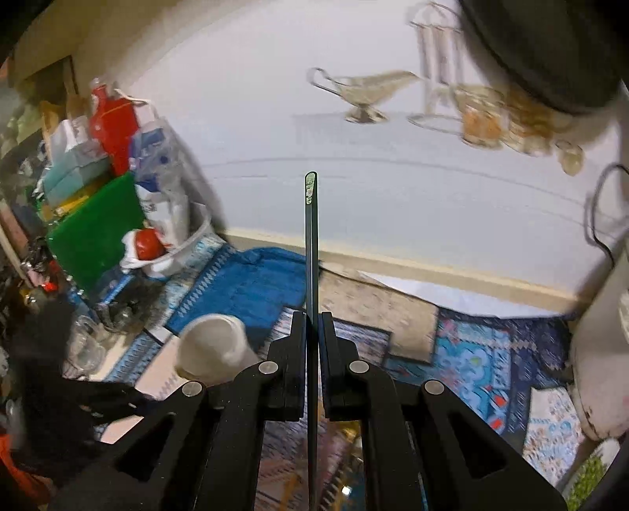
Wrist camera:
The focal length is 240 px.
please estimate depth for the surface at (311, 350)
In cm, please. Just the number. 10.8
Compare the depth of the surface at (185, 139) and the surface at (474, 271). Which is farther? surface at (185, 139)
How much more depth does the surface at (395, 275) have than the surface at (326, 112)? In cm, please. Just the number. 10.4
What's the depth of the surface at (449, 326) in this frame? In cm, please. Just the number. 31.0
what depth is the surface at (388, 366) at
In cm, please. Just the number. 28.7
